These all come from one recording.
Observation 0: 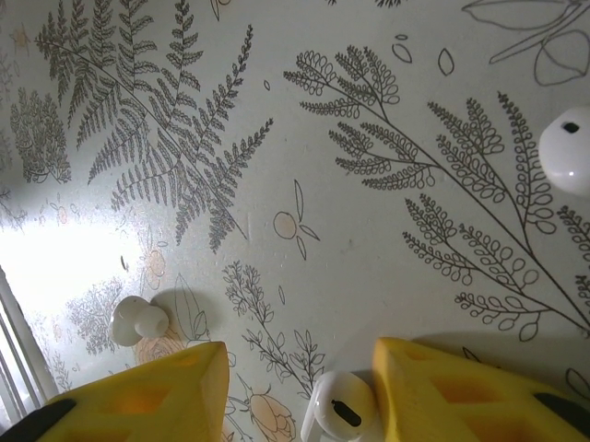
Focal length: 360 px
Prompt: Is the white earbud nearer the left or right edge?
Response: Right

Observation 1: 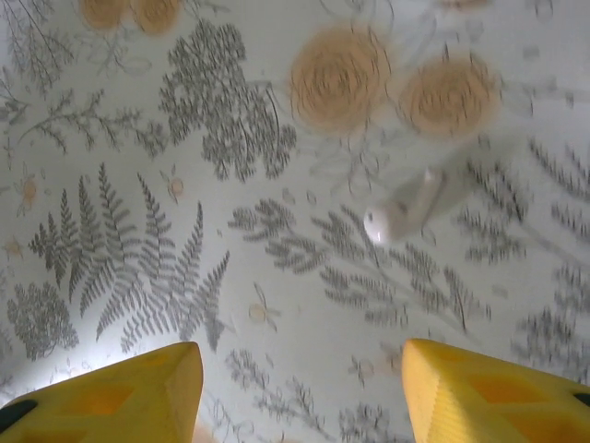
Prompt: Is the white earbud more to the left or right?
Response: Right

